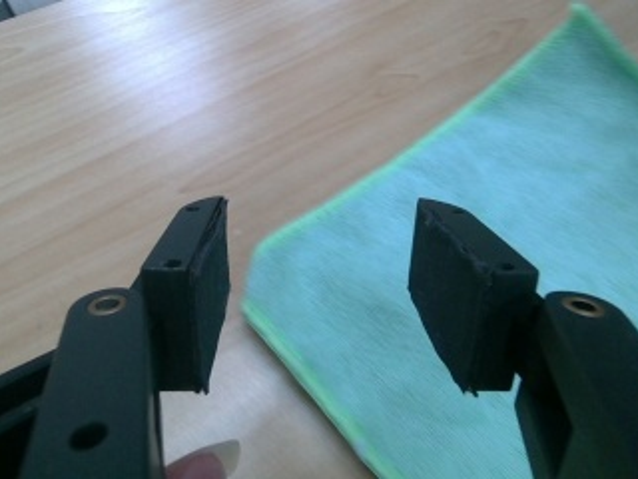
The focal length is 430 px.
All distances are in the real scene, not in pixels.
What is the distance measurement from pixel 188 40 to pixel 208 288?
24.7cm

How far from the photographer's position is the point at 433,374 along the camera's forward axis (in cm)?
16.8

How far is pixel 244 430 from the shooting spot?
15.4 cm

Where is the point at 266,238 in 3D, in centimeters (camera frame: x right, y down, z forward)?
(-2.5, 0.0, 19.8)

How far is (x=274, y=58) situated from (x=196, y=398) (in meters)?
0.205

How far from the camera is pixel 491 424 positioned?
15.9 cm

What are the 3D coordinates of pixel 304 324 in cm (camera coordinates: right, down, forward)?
(-0.6, 3.5, 17.6)

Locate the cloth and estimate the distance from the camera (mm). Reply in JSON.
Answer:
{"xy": [529, 200], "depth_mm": 214}

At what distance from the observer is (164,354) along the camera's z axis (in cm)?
7.8

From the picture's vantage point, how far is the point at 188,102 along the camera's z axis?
246mm

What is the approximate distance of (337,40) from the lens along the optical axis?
0.281 metres

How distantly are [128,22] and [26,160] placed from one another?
0.129 metres

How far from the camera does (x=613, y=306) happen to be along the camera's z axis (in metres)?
0.075

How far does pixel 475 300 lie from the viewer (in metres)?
0.079

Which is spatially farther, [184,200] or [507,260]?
[184,200]

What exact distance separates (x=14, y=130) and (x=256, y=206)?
149mm

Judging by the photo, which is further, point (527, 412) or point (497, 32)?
point (497, 32)

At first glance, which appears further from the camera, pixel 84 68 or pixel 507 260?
pixel 84 68
